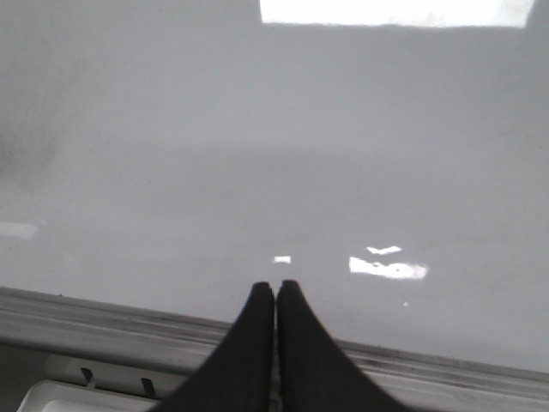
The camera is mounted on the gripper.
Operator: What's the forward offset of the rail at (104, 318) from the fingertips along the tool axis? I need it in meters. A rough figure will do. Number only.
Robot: 0.03
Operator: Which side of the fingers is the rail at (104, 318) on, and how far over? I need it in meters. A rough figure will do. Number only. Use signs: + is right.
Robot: -0.06
